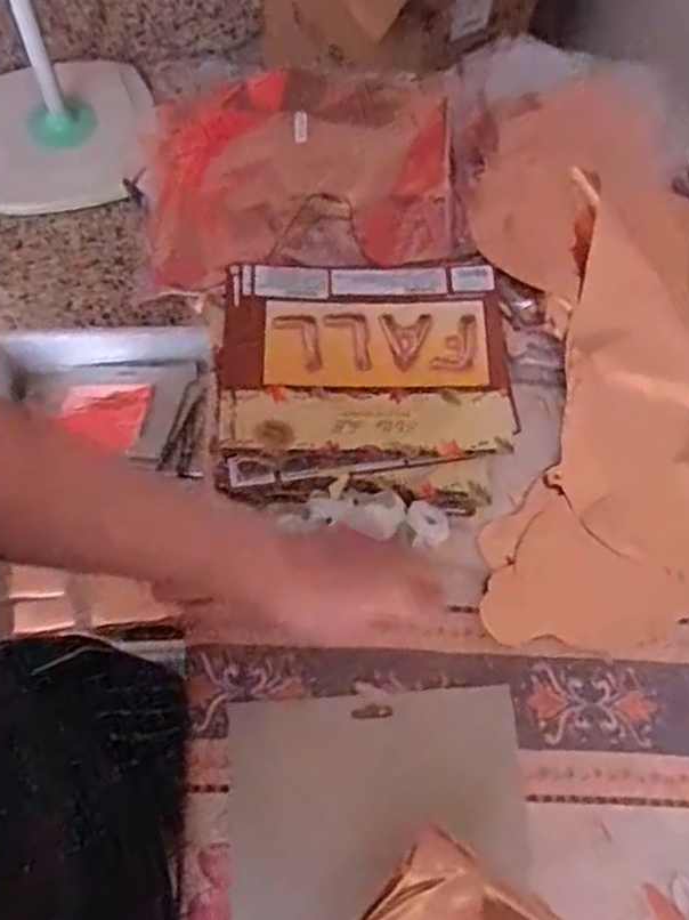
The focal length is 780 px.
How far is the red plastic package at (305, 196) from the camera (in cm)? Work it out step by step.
Edge pixels: (137, 188), (450, 142)
True span ≈ 28.1 cm
Apparent span = √((450 − 137)² + (188 − 142)²) = 316 px
Depth = focal length × true span / apparent span = 780 × 28.1 / 316 = 69.4 cm
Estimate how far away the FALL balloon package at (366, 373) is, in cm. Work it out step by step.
Edge pixels: (213, 369), (508, 371)
True span ≈ 22.8 cm
Apparent span = √((508 − 213)² + (371 − 369)²) = 295 px
Depth = focal length × true span / apparent span = 780 × 22.8 / 295 = 60.3 cm
